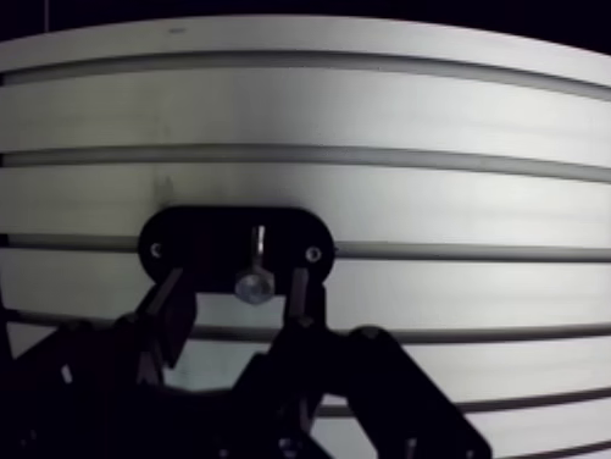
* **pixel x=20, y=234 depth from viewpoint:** 25.4 cm
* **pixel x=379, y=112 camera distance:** 23.4 cm
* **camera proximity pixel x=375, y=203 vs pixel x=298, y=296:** pixel x=298, y=296
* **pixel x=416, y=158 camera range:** 24.4 cm
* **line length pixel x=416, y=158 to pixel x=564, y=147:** 8.9 cm
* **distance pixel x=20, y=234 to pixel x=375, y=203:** 21.7 cm
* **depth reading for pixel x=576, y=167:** 24.3 cm
